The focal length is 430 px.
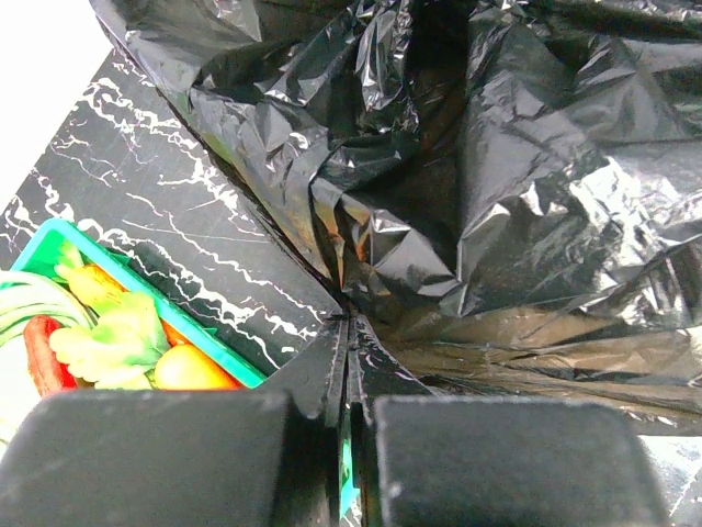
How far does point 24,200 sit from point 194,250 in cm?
23.1

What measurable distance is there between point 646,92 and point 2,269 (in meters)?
0.600

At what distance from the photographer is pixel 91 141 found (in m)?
0.481

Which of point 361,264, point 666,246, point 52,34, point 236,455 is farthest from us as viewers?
point 52,34

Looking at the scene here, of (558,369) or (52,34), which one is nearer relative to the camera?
(558,369)

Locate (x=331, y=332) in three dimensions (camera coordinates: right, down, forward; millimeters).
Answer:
(-6, 17, 114)

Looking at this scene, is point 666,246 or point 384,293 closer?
point 666,246

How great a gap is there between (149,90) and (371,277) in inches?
19.03

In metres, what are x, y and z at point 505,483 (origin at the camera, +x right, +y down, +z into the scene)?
(0.011, 0.015, 0.030)

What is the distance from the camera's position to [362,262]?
0.102 meters

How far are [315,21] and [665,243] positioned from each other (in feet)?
0.412

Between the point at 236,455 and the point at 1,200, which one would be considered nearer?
the point at 236,455

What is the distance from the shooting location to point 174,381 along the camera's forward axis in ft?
1.095

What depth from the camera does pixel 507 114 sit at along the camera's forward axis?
85mm

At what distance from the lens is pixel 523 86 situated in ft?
0.288

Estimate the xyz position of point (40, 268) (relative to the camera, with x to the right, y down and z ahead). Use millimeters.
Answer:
(-300, 1, 406)

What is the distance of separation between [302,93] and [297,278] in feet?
0.956

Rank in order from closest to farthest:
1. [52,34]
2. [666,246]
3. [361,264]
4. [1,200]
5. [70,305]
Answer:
[666,246]
[361,264]
[70,305]
[52,34]
[1,200]

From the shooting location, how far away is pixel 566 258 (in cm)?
7.7

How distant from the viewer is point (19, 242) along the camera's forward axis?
0.478 meters

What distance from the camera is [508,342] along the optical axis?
0.100 meters

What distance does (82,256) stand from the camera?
1.376 ft

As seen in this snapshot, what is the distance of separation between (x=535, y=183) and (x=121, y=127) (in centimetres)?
51.6
